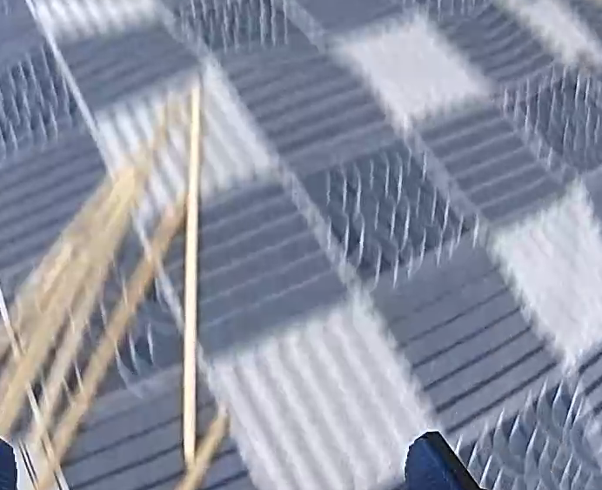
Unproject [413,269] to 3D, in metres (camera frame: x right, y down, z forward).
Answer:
(0.053, 0.011, 0.248)

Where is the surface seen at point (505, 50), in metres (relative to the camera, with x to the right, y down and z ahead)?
(0.143, -0.133, 0.332)

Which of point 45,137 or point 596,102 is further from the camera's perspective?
point 596,102

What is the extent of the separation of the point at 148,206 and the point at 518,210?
191 millimetres

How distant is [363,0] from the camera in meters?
0.342

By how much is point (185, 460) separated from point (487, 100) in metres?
0.261

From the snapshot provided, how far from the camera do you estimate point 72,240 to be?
237 millimetres

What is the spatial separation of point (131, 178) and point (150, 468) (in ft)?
0.463

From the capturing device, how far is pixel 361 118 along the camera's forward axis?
0.289m

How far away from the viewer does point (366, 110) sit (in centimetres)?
29.2

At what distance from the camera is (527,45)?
0.338 metres

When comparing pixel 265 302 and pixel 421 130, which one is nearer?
pixel 265 302

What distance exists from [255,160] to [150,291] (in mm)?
86

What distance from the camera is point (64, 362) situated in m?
0.209

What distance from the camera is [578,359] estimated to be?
0.768ft

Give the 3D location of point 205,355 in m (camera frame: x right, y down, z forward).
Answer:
(-0.040, 0.046, 0.218)

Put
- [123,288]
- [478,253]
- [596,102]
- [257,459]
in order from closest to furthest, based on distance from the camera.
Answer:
1. [257,459]
2. [123,288]
3. [478,253]
4. [596,102]

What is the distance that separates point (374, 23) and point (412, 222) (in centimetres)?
15.1

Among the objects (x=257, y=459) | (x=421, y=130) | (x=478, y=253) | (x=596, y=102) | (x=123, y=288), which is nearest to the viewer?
(x=257, y=459)

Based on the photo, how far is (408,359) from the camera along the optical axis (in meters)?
0.226

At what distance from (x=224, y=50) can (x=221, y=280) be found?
0.151 m

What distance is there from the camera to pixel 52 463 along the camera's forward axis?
18.7cm

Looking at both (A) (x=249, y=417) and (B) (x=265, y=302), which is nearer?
(A) (x=249, y=417)
